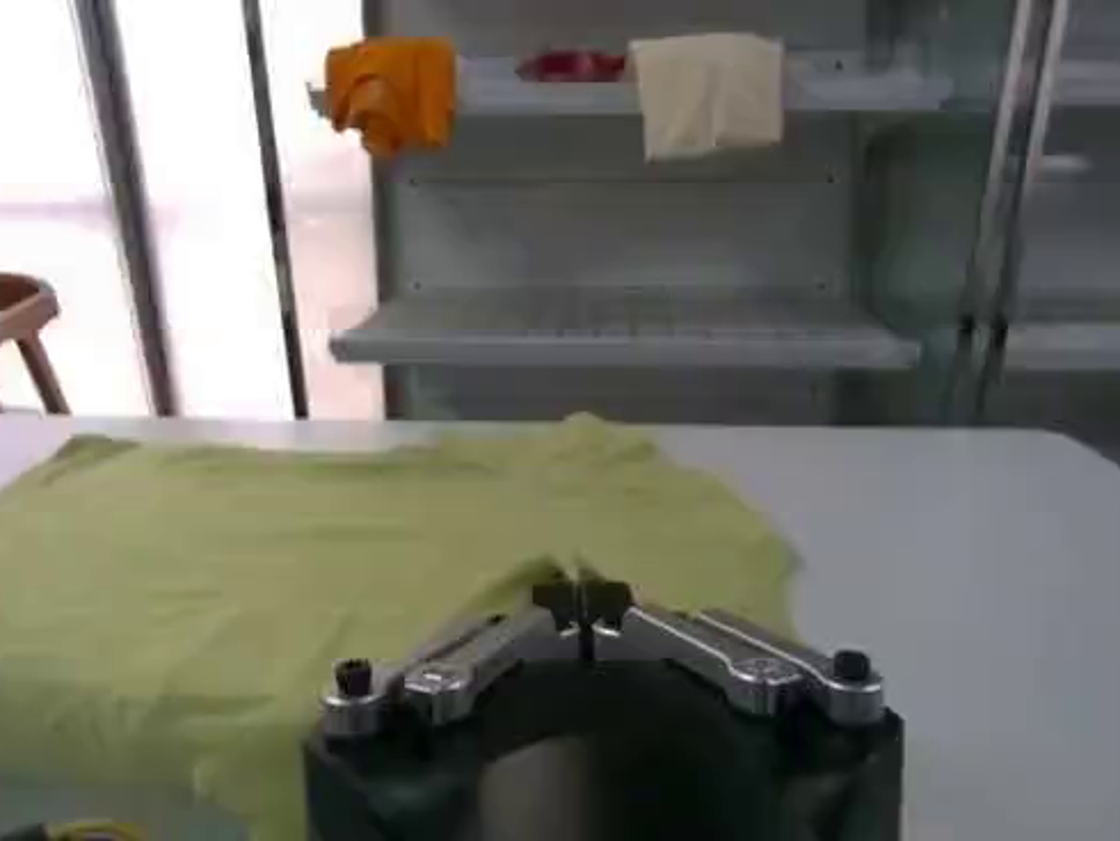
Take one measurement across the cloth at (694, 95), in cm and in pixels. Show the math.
Actual size ≈ 19.0 cm
Edges: (641, 101), (780, 87)
Size in the image = √((780 − 641)² + (101 − 87)²) = 140 px
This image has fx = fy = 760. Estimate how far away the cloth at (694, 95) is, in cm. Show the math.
Distance from the camera = focal length × actual size / size in the image = 760 × 19.0 / 140 = 103.1 cm
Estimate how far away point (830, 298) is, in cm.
142.4
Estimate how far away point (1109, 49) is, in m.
1.29
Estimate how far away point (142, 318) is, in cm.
186.7
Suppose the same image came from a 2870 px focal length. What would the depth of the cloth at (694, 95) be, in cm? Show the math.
Distance from the camera = focal length × actual size / size in the image = 2870 × 19.0 / 140 = 389.5 cm
